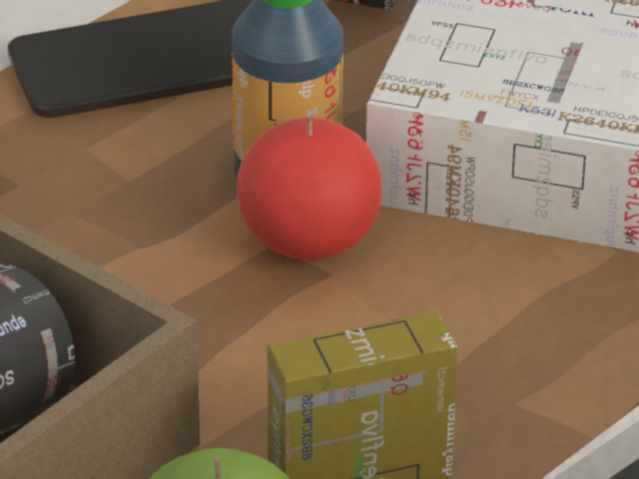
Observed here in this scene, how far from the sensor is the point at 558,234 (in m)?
1.507

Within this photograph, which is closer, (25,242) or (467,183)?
(25,242)

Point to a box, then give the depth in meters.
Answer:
(364, 401), 1.315 meters

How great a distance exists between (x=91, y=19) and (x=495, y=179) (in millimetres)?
293

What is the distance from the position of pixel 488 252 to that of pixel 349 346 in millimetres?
205

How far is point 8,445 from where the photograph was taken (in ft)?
4.159

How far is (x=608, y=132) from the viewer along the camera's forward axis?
1472 mm

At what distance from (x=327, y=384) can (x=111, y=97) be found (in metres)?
0.345

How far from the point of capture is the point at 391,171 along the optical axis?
1513 millimetres

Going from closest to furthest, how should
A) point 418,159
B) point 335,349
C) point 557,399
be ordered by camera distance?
point 335,349 < point 557,399 < point 418,159

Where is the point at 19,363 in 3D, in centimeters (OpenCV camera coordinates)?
(-13.6, 5.6, 132.9)

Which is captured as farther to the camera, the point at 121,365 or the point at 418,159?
the point at 418,159

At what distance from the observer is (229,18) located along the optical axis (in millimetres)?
1654

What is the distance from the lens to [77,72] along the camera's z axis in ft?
5.285

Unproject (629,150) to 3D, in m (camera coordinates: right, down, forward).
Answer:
(0.154, -0.044, 1.463)

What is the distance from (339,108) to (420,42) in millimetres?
56

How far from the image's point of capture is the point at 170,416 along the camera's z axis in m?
1.351

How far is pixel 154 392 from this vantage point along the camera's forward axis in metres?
1.332
